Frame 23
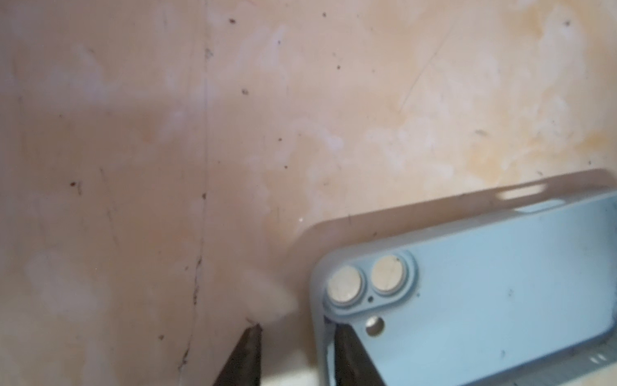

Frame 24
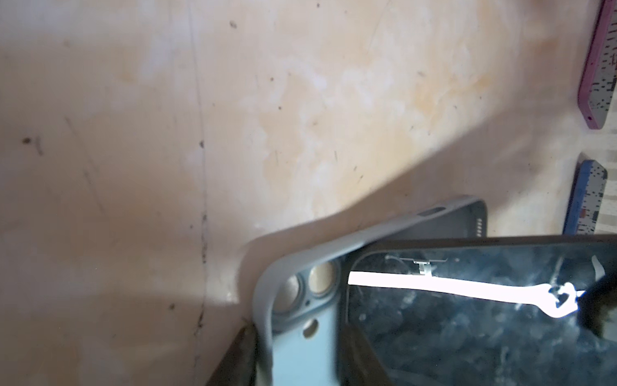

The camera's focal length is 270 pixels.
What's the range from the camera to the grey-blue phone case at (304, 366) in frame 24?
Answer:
As far as I can tell, the grey-blue phone case at (304, 366) in frame 24 is 11.1 cm from the camera.
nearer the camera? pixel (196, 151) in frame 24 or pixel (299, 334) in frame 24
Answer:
Comparing how far pixel (196, 151) in frame 24 and pixel (299, 334) in frame 24 are from the camera, the nearer is pixel (196, 151) in frame 24.
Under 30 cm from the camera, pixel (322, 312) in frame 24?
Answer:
yep
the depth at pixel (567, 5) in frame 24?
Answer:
Looking through the camera, pixel (567, 5) in frame 24 is about 22.3 cm away.
